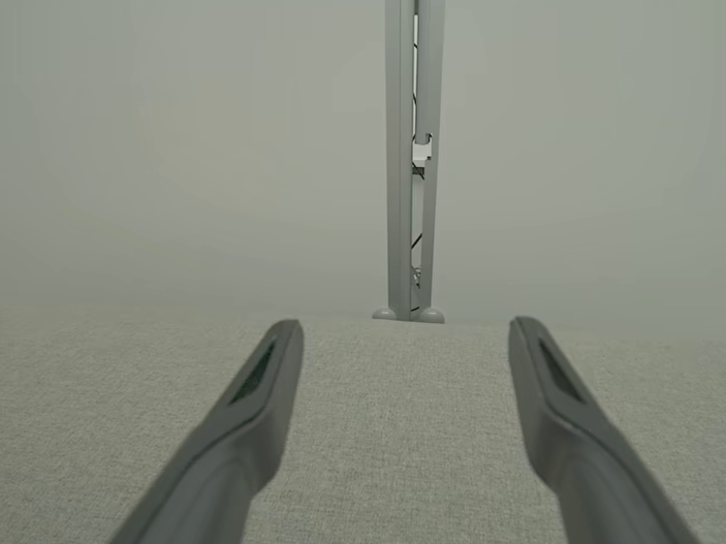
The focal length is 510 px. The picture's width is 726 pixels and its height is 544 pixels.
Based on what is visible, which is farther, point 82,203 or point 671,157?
point 82,203

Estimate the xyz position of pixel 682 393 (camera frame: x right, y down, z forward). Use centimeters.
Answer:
(23.4, 8.9, 35.4)

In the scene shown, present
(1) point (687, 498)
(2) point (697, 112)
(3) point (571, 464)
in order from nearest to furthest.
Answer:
(3) point (571, 464), (1) point (687, 498), (2) point (697, 112)

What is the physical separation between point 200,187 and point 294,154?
15.2cm

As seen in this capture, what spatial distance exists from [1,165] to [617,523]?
959 millimetres

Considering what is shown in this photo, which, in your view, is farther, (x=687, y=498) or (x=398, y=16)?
(x=398, y=16)

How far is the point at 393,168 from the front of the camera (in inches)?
27.68

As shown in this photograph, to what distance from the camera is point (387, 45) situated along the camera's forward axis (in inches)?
25.47

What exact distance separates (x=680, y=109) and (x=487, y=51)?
250 mm

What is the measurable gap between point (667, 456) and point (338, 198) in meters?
0.538

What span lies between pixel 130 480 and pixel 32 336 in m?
0.240

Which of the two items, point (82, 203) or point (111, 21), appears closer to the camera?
point (111, 21)

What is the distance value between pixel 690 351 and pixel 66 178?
84.2 cm

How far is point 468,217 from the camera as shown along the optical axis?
0.715 m

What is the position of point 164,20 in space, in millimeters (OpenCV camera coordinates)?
(-255, -326, 683)

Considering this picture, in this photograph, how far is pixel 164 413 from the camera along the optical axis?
0.333m

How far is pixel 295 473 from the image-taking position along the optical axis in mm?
280

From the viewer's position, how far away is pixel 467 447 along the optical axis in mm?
297

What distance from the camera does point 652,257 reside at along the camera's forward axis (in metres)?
0.681

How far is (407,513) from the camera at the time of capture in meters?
0.253

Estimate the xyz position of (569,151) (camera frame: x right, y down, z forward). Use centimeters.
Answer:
(27.1, -15.9, 65.4)

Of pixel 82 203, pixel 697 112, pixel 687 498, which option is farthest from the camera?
pixel 82 203

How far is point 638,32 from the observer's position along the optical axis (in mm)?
588
